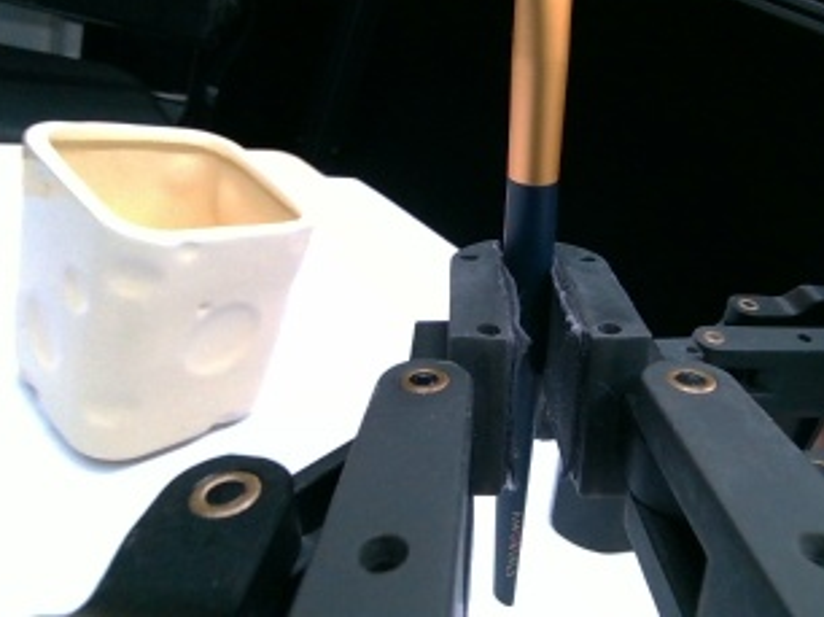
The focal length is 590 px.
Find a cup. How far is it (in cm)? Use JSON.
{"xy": [165, 235], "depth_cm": 18.2}
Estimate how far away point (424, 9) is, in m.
1.26
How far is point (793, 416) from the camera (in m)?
0.15
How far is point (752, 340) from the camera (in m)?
0.15
